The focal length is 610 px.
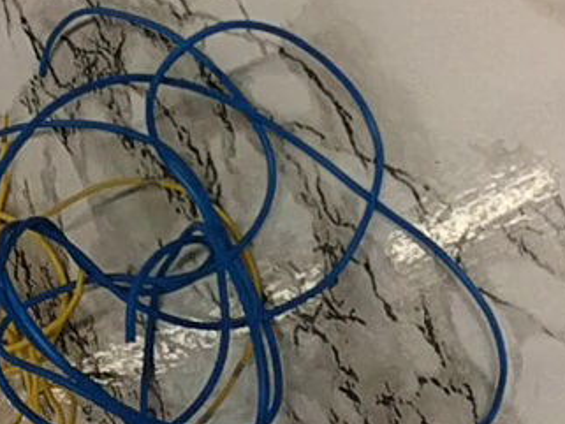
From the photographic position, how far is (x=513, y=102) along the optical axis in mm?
144

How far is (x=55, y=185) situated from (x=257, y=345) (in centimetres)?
6.9

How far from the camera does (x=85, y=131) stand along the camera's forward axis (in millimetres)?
156

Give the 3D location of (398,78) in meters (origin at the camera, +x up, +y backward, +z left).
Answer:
(0.033, -0.148, -0.029)

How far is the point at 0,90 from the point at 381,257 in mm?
116

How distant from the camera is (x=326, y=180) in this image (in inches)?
5.82

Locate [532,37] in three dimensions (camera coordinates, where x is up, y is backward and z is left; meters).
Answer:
(0.044, -0.145, -0.066)

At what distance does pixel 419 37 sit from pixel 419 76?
0.01 metres

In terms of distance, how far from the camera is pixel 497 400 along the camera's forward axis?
0.14m

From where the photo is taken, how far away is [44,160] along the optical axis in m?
0.16

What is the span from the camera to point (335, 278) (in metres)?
0.14

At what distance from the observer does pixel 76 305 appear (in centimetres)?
15.1

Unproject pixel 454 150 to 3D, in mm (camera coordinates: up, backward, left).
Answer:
(15, -145, -42)

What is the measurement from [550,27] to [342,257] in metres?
0.08

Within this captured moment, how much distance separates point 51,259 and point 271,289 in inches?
2.32

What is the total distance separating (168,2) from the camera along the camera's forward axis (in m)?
0.16

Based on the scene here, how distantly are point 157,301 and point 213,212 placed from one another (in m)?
0.03

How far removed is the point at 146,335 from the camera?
14.9cm
